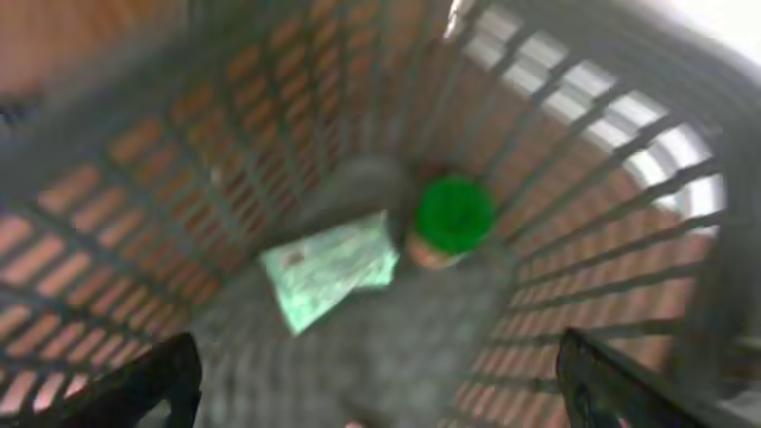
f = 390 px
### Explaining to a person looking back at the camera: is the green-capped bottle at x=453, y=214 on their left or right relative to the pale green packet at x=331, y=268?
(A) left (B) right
(A) left

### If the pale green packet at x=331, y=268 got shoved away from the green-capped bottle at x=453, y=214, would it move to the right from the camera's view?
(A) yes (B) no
(B) no

